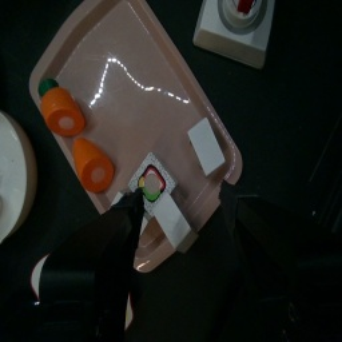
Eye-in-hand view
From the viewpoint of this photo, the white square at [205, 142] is 19.5 centimeters away.
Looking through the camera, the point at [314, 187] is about 22.2 centimeters away.
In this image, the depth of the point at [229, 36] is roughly 21.0 centimeters.
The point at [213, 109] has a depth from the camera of 21.8 centimeters.
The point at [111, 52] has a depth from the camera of 24.2 centimeters.
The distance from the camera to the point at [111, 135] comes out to 24.1 centimeters.
